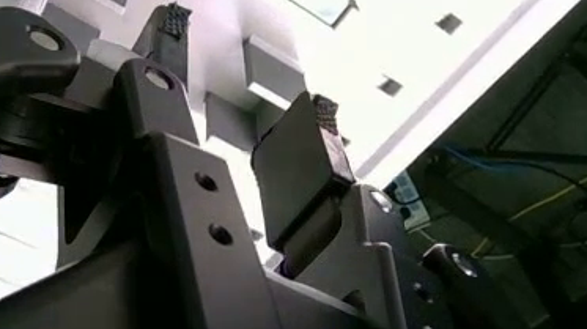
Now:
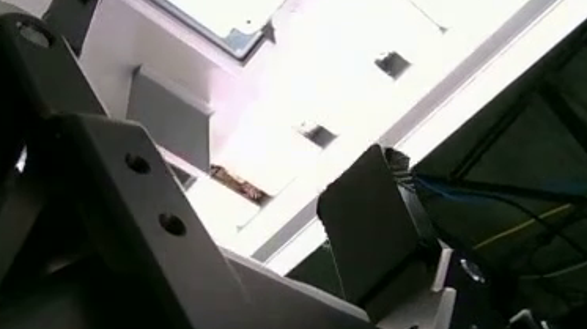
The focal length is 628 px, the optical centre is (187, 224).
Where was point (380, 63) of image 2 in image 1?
[438, 23]
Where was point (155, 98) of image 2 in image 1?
[260, 61]
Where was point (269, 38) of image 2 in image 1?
[354, 7]
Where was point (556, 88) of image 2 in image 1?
[586, 57]
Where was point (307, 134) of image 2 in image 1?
[379, 86]
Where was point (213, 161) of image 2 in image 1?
hidden
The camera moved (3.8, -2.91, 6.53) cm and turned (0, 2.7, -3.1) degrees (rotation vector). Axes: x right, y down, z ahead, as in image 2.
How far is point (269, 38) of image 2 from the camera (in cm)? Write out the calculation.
Match in image 1: (354, 7)
Lens distortion: small
With the camera's turn undone = (354, 7) rotated by (0, -2.7, 3.1) degrees = (334, 18)
Parallax in x = 334 - 269 = 65 px
Pixels from centre = 334 - 187 = 147 px
Depth = (focal length × move right - pixels from centre × move ahead) / parallax = (628 × 3.8 - 147 × 6.53) / 65 = (2386.4 - 959.91) / 65 = 1426.49 / 65 = 21.9 cm
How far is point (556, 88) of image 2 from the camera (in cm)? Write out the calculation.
Match in image 1: (586, 57)
Lens distortion: too large to triangulate
Depth ≈ 112.8 cm
